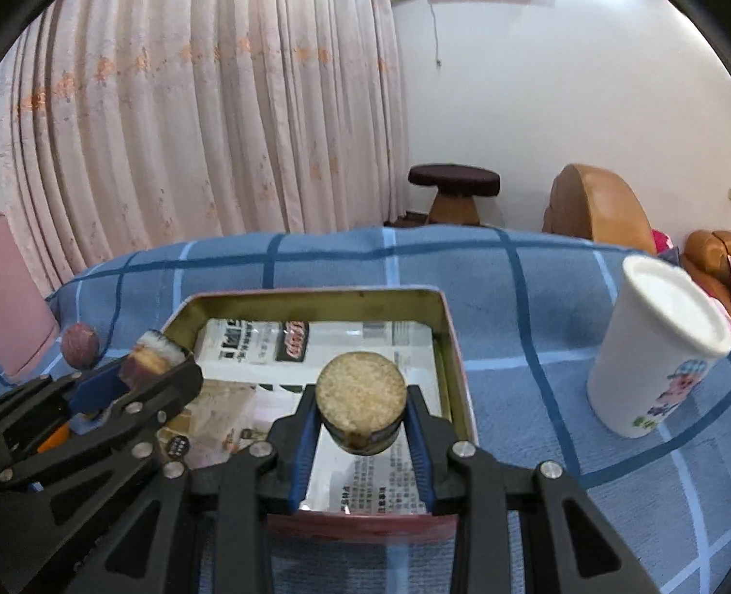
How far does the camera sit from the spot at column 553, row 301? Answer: 8.2 inches
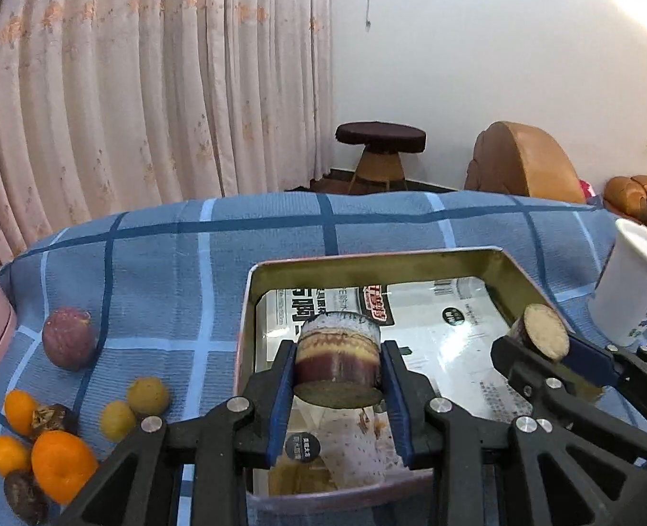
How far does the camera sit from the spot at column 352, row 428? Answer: 5.7 inches
